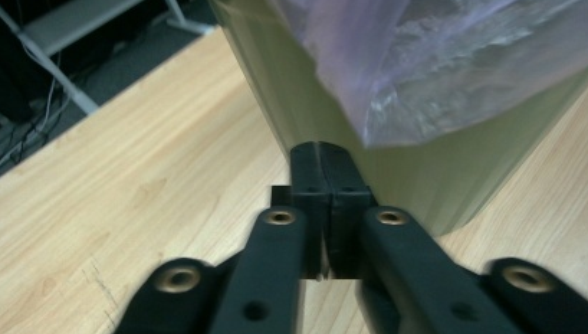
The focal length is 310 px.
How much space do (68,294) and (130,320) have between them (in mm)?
255

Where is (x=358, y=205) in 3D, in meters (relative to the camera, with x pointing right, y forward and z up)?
(0.017, 0.083, -0.010)

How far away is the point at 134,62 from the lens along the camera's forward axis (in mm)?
1785

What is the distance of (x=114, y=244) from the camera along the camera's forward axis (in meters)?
0.262

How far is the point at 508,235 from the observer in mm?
206

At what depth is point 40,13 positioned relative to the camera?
1524 millimetres

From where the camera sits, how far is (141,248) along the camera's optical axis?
0.832 feet

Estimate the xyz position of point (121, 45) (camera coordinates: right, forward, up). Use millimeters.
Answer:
(-1082, 1919, 763)

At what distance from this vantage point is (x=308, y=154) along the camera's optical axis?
0.108 m

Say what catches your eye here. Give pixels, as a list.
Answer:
- bin wall (432, 180)

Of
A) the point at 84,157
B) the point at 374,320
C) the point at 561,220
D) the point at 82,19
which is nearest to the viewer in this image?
the point at 374,320

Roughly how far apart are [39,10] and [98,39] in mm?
310

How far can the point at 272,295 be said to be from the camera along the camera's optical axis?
5.2 cm

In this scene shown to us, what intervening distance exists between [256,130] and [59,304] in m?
0.216

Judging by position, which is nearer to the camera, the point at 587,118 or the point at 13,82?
the point at 587,118

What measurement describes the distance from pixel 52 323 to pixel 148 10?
7.116 ft

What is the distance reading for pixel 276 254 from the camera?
6.2 centimetres

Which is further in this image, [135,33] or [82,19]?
[135,33]
